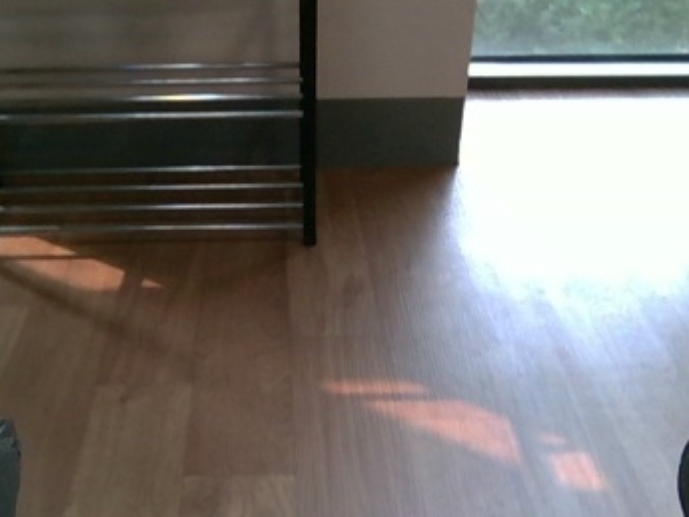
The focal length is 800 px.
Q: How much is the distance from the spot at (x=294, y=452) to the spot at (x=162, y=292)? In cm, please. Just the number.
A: 31.6
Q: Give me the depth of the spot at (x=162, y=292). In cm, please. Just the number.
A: 99.2
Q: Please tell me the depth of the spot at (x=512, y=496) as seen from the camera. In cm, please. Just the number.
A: 74.4
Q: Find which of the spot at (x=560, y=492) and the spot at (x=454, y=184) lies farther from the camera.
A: spot at (x=454, y=184)
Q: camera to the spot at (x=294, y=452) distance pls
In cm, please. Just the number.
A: 77.8
